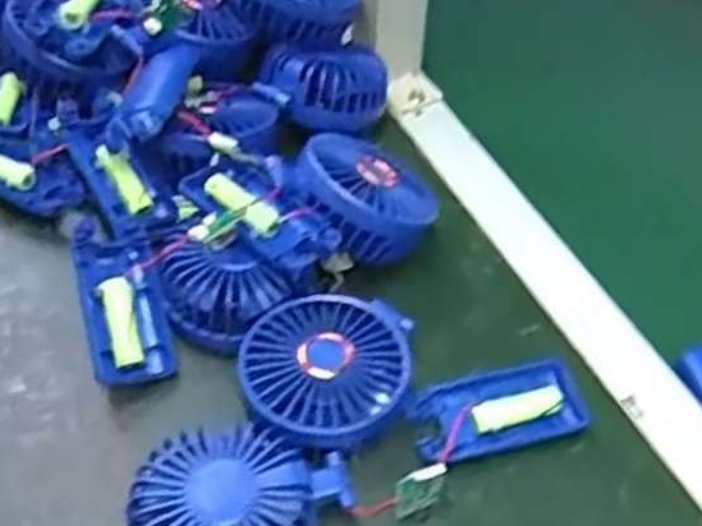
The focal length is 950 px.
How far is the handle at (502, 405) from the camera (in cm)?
51.8
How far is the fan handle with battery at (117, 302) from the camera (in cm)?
52.4
